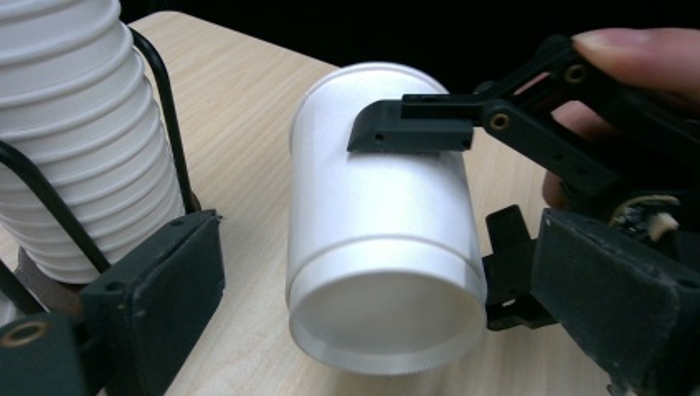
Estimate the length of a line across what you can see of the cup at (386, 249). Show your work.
True size ≈ 13.7 cm
Opposite edges: (386, 63), (386, 373)
Size in the image = 373 - 63 = 310 px
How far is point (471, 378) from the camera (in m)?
0.210
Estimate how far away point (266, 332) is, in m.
0.213
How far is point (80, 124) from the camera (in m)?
0.140
